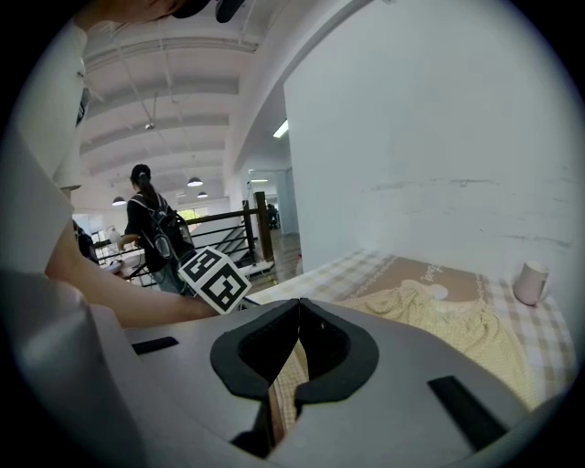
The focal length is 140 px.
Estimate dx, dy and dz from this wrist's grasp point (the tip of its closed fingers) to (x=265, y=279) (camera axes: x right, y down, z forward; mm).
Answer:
(-478, 660, 1916)

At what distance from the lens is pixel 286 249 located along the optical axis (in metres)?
3.374

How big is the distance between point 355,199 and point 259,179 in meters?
4.336

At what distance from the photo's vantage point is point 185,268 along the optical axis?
0.555ft

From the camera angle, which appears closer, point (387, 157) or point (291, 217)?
point (387, 157)

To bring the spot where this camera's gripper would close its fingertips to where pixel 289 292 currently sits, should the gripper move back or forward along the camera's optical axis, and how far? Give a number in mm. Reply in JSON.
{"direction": "forward", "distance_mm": 283}

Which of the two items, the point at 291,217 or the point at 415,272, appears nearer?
the point at 415,272

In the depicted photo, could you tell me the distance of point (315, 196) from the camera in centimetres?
87.4

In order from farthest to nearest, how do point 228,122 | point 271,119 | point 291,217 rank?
point 291,217, point 228,122, point 271,119

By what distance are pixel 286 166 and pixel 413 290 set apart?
15.770 ft

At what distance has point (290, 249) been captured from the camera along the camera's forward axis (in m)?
3.387

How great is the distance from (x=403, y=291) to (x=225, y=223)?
2.736 meters

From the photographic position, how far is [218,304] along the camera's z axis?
0.520ft

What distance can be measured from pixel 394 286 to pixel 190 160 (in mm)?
6147

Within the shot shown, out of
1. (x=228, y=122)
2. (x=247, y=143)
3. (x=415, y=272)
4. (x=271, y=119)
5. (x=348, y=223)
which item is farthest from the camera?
(x=228, y=122)

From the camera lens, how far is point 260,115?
4.437ft

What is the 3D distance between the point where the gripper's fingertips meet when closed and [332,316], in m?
0.042

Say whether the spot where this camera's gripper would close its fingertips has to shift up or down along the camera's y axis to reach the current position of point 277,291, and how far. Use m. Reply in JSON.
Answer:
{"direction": "down", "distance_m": 0.126}

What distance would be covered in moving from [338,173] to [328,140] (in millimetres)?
206

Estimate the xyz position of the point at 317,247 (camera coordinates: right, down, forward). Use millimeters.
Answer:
(143, 103, 961)

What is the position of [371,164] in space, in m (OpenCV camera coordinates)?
(0.319, -0.291, 0.517)

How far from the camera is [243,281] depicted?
0.194 metres

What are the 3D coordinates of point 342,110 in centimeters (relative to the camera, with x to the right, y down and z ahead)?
(22.7, -61.9, 54.3)

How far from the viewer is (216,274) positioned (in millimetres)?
166

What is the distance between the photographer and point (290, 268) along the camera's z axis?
234.9 centimetres

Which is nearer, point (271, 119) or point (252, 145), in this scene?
point (271, 119)

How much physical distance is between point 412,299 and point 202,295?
0.428m
